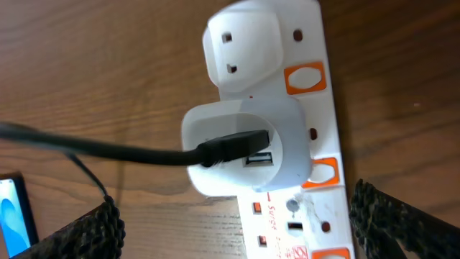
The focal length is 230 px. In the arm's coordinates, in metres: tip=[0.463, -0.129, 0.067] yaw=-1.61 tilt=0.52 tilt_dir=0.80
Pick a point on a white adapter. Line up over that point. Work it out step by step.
White adapter: at (272, 170)
Spot straight below the gripper: (245, 195)
Offset right in the image ≈ 0.013 m
Offset up in the image ≈ 0.015 m
Image right, in the arm's axes = (cos(yaw), sin(yaw)) = (cos(-1.61), sin(-1.61)) = (-0.039, -0.999)
Image up, in the arm's axes = (-sin(yaw), cos(yaw)) = (0.999, -0.039)
Move = offset right · image right + offset up · image up = 0.013 · (-0.039, -0.999) + 0.015 · (0.999, -0.039) = (0.014, -0.014) m
Target = tip + move = (0.463, -0.129) + (0.014, -0.014) = (0.477, -0.143) m
Distance to move = √(0.014² + (-0.014)²) = 0.01980 m
Already lined up (within 0.02 m)? 0.01980 < 0.02, so yes
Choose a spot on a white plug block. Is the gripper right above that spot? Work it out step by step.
White plug block: at (241, 38)
Spot straight below the gripper: (245, 195)
Offset right in the image ≈ -0.011 m
Offset up in the image ≈ 0.083 m
Image right, in the arm's axes = (cos(yaw), sin(yaw)) = (cos(-1.61), sin(-1.61)) = (-0.039, -0.999)
Image up, in the arm's axes = (-sin(yaw), cos(yaw)) = (0.999, -0.039)
Move = offset right · image right + offset up · image up = -0.011 · (-0.039, -0.999) + 0.083 · (0.999, -0.039) = (0.083, 0.008) m
Target = tip + move = (0.463, -0.129) + (0.083, 0.008) = (0.546, -0.121) m
Distance to move = √(0.083² + 0.008²) = 0.083 m
Lined up (within 0.02 m)? 0.083 ≥ 0.02, so no
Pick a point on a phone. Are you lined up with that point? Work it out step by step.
Phone: at (19, 236)
Spot straight below the gripper: (245, 195)
Offset right in the image ≈ -0.340 m
Offset up in the image ≈ -0.132 m
Image right, in the arm's axes = (cos(yaw), sin(yaw)) = (cos(-1.61), sin(-1.61)) = (-0.039, -0.999)
Image up, in the arm's axes = (-sin(yaw), cos(yaw)) = (0.999, -0.039)
Move = offset right · image right + offset up · image up = -0.340 · (-0.039, -0.999) + (-0.132) · (0.999, -0.039) = (-0.119, 0.345) m
Target = tip + move = (0.463, -0.129) + (-0.119, 0.345) = (0.344, 0.216) m
Distance to move = √((-0.119)² + 0.345²) = 0.365 m
Lined up (within 0.02 m)? 0.365 ≥ 0.02, so no
